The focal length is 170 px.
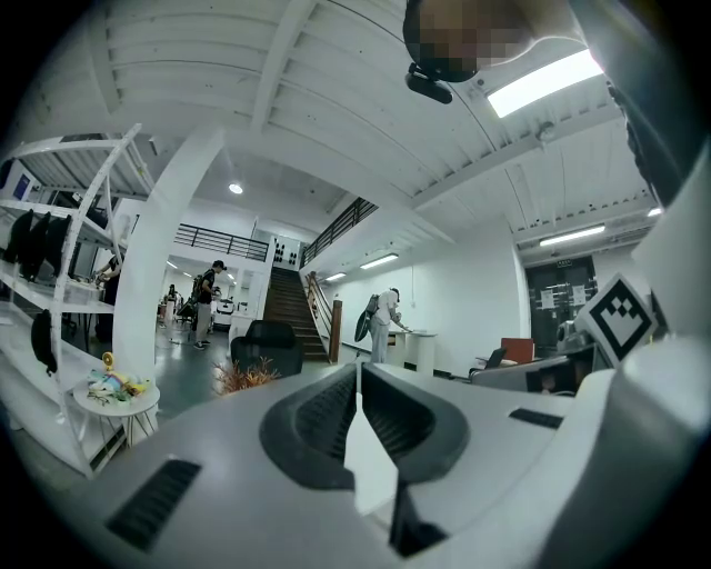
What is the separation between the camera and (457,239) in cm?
267.3

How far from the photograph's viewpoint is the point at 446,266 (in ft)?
9.170

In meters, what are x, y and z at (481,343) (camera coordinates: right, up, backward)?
(1.843, -0.899, -2.065)

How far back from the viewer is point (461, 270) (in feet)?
8.334

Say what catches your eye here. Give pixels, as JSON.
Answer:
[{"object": "round side table", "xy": [122, 409]}, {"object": "staircase", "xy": [291, 312]}]

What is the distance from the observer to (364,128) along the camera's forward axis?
1.184 meters

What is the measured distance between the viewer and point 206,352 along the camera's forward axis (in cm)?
212.2

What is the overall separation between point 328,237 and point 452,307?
3.564 meters

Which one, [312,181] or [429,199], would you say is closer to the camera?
[429,199]

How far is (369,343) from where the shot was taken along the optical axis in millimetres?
3967

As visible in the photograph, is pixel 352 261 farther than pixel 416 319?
Yes

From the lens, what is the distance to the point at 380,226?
256.9cm

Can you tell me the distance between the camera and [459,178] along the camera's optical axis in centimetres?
147.0

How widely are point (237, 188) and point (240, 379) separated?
20.323 feet

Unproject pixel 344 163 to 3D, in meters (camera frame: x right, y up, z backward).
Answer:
(-0.125, 1.249, -1.530)

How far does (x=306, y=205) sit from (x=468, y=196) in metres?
5.446

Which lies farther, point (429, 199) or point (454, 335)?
point (454, 335)

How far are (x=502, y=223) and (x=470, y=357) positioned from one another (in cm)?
212.5
